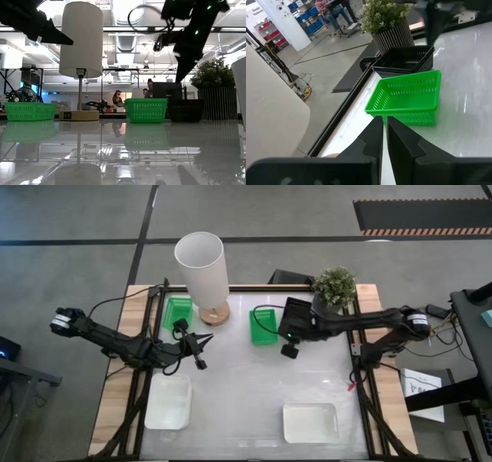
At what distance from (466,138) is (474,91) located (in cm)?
11.7

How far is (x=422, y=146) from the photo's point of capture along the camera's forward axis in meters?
0.066

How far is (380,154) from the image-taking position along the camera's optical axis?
0.199 ft

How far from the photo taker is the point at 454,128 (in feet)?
1.025

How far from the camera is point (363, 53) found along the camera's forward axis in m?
3.145

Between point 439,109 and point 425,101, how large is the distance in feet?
0.125

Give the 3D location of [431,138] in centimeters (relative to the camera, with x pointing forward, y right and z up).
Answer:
(32.0, 12.1, -8.9)

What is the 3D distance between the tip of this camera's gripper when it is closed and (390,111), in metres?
0.231

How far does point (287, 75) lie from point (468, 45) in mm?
3545

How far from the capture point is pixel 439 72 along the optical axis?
34.8 centimetres

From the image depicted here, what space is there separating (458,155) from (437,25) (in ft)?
0.779

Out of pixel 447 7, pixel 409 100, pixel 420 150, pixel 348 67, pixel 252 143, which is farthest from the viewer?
pixel 348 67

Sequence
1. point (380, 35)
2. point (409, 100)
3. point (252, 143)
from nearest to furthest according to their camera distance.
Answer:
point (252, 143) < point (409, 100) < point (380, 35)

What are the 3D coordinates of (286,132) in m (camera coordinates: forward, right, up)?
(0.198, -0.099, -0.048)

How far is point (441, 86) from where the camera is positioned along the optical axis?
16.15 inches

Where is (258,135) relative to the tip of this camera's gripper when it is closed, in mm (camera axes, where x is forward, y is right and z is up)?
(65, -127, -26)

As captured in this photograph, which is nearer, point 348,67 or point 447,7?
point 447,7

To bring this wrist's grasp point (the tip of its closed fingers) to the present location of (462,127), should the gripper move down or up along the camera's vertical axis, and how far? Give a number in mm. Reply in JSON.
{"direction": "down", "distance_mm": 45}

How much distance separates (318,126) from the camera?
2066 millimetres

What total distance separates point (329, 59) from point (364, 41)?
94.1 centimetres

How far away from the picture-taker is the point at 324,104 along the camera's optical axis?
7.910ft

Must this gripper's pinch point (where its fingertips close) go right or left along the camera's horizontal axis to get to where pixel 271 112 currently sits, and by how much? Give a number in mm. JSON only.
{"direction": "left", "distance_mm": 122}

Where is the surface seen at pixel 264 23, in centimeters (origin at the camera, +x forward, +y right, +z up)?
(463.5, -292.6, 192.0)

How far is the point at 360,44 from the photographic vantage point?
11.919ft

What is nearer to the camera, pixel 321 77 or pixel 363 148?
pixel 363 148

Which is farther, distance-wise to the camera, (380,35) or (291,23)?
(291,23)

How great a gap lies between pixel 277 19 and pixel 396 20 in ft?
17.213
